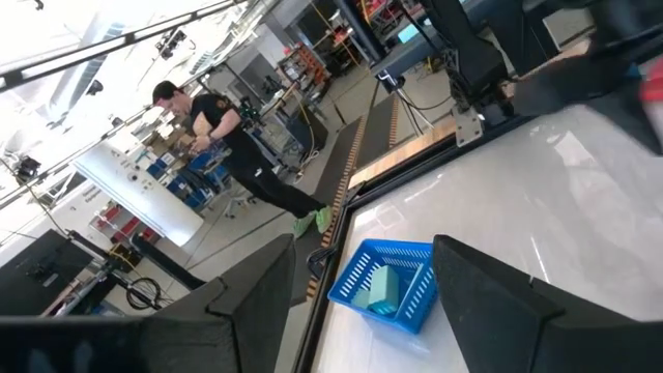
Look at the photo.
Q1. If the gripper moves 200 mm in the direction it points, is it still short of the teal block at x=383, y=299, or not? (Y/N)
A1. Y.

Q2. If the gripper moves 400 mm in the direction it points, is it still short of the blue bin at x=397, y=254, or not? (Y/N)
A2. N.

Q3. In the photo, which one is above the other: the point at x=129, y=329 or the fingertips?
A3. The fingertips.

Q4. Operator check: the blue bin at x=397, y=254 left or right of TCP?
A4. Right.

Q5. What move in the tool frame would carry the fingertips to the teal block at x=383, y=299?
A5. Right 56 mm / down 242 mm / forward 282 mm.

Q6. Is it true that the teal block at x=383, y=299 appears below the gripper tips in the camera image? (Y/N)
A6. Y.

